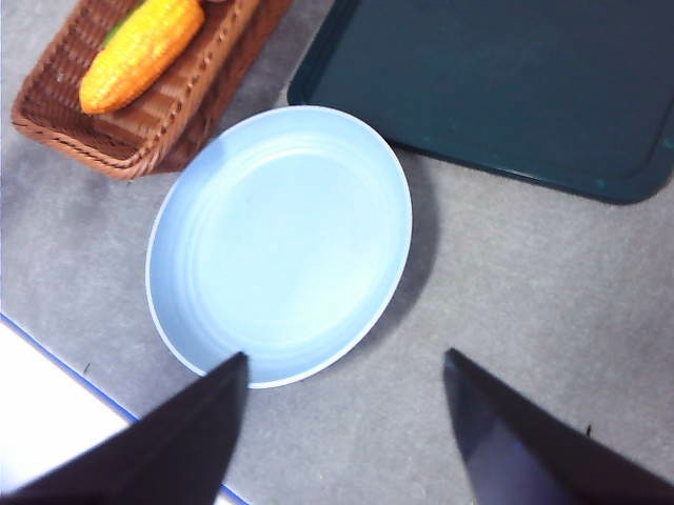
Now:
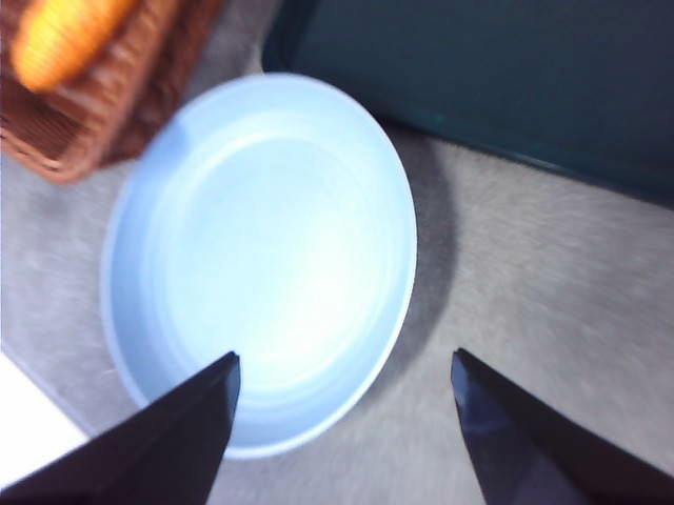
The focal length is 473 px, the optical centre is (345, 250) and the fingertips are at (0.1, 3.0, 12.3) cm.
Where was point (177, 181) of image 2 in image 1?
[213, 189]
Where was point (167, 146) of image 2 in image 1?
[209, 160]
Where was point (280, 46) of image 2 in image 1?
[303, 86]
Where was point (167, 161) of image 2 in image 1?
[208, 172]
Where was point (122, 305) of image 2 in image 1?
[162, 283]
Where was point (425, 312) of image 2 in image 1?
[415, 279]
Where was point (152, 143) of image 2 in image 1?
[193, 160]
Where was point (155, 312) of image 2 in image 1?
[188, 292]
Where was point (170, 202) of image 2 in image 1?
[207, 204]
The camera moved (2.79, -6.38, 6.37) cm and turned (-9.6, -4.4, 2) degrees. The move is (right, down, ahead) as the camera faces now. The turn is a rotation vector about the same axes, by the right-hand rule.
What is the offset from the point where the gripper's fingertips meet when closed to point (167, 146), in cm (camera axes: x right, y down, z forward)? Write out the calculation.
Same point in image 1: (209, 160)
Lens distortion: small
With the camera's turn undone = (209, 160) rotated by (9.6, 4.4, -2) degrees = (238, 81)
Shift in x = 238 - 167 = 71 px
Pixels from centre = 238 - 345 = -107 px
Depth = (focal length * move right - pixels from centre * move ahead) / shift = (473 * 2.79 - (-107) * 6.37) / 71 = (1319.67 - (-681.59)) / 71 = 2001.26 / 71 = 28.2 cm
Right of the camera = (x - centre x) * depth / focal length = (167 - 345) * 28.2 / 473 = -10.6 cm
Down from the camera = (y - centre y) * depth / focal length = (146 - 250) * 28.2 / 473 = -6.2 cm
Offset = (right, down, depth) - fingertips = (-10.6, -6.2, 28.2) - (0.1, 3.0, 12.3) = (-10.7, -9.2, 15.9) cm
Is that point where the fingertips would close? no
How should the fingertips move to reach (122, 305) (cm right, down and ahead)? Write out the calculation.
Same point in image 1: (162, 283)
Lens distortion: small
With the camera's turn undone = (162, 283) rotated by (9.6, 4.4, -2) degrees = (202, 209)
Shift in y = 209 - 305 = -96 px
Pixels from centre = 209 - 250 = -41 px
Depth = (focal length * move down - pixels from centre * move ahead) / shift = (473 * (-6.38) - (-41) * 6.37) / (-96) = (-3017.74 - (-261.17)) / (-96) = -2756.57 / (-96) = 28.7 cm
Right of the camera ~ -13.4 cm
Down from the camera ~ 3.3 cm
Offset = (right, down, depth) - fingertips = (-13.4, 3.3, 28.7) - (0.1, 3.0, 12.3) = (-13.5, 0.3, 16.4) cm
Is that point where the fingertips would close? no
